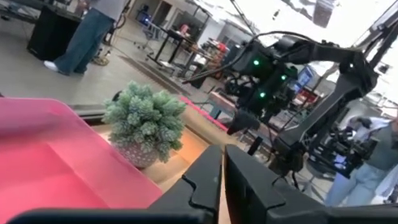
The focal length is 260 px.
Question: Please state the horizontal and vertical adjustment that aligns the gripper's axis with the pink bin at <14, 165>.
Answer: The in-plane displacement between the gripper axis and the pink bin at <14, 165> amounts to 10in left and 5in down.

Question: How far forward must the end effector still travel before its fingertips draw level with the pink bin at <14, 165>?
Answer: The axial distance from the jaws to the pink bin at <14, 165> is 8in.

